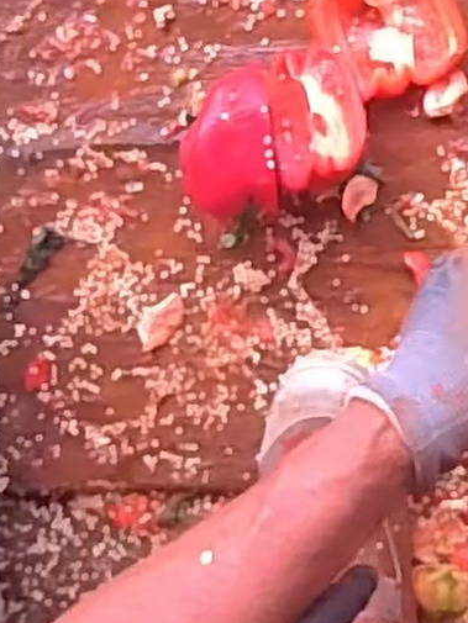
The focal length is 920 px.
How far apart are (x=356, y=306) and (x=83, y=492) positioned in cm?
22.1

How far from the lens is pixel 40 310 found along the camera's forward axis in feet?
2.089

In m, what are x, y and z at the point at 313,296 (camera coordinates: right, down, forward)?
(0.050, -0.010, 0.581)

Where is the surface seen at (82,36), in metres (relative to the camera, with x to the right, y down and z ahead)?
(-0.101, -0.185, 0.622)

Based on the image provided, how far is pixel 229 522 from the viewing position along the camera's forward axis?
364 millimetres

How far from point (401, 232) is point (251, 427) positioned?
15.7 cm

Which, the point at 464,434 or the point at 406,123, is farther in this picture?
the point at 406,123

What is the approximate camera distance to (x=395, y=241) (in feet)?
1.856

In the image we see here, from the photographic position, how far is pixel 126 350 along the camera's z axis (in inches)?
24.41

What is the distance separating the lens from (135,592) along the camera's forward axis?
356mm

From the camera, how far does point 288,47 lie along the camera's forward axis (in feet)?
1.868

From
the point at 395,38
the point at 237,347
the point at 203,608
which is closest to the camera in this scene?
the point at 203,608

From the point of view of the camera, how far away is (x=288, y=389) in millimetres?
545

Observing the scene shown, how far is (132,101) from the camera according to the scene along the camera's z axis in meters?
0.612

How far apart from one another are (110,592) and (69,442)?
0.286 meters

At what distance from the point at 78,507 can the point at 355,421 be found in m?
0.331

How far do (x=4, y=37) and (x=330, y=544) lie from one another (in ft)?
1.421

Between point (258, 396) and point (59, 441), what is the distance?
0.137m

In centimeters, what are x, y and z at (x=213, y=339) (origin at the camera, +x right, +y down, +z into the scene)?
(-1.2, 1.7, 60.3)

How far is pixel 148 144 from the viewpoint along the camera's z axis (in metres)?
0.609

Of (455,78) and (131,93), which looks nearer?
(455,78)

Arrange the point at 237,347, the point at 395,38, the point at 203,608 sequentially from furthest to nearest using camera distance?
the point at 237,347 > the point at 395,38 > the point at 203,608

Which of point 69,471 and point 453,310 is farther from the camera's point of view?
point 69,471
